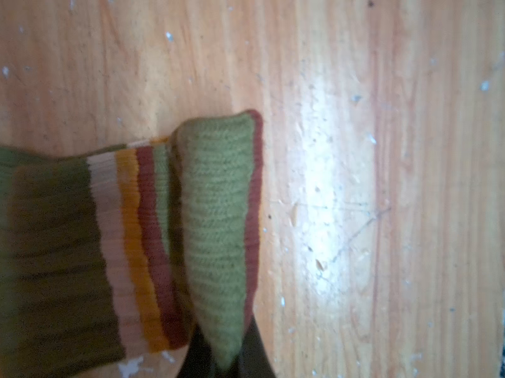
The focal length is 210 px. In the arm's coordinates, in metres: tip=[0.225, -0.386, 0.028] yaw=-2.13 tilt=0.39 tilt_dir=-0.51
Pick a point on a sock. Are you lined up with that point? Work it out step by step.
Sock: at (102, 249)
Going straight down, the gripper lands at: (222, 304)
Error right in the image ≈ -0.057 m
Error up in the image ≈ 0.021 m
Image right, in the arm's axes = (cos(yaw), sin(yaw)) = (cos(-2.13), sin(-2.13)) = (-0.531, -0.848)
Image up, in the arm's axes = (-sin(yaw), cos(yaw)) = (0.848, -0.531)
Move = error right × image right + error up × image up = -0.057 × (-0.531, -0.848) + 0.021 × (0.848, -0.531) = (0.048, 0.037) m
New position = tip + move = (0.225, -0.386) + (0.048, 0.037) = (0.273, -0.349) m
Length of the move = √(0.048² + 0.037²) = 0.061 m
Lined up (within 0.02 m)? 0.061 ≥ 0.02, so no
